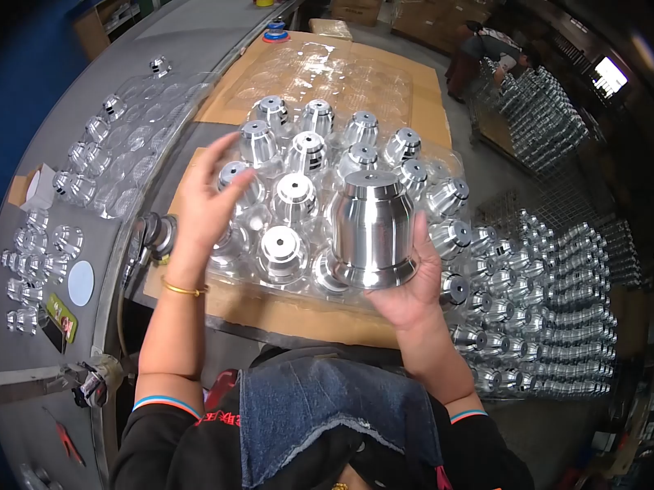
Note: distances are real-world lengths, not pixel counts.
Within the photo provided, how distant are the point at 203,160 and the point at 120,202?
1.622ft

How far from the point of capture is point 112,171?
51.0 centimetres

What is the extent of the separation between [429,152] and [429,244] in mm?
555

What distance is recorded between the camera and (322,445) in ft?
0.49

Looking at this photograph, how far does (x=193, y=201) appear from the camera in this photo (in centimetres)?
22.1

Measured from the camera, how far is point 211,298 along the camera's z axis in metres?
0.48

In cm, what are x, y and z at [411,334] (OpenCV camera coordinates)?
(8.7, 9.0, 23.6)

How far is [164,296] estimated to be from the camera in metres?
0.24

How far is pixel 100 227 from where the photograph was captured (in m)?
0.48

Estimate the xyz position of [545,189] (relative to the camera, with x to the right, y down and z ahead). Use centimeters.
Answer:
(146.3, -40.3, 118.8)

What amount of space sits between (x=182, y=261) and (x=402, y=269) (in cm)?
21.9

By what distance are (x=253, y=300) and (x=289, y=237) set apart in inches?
7.55

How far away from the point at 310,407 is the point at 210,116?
74.4 centimetres

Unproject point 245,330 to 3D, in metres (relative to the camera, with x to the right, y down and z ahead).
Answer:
(-0.170, 0.175, 0.483)

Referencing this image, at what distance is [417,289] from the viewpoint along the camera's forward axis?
0.23m

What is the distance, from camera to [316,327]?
19.70 inches

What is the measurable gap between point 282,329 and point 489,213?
165.4 cm

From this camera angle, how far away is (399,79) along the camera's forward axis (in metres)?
0.82
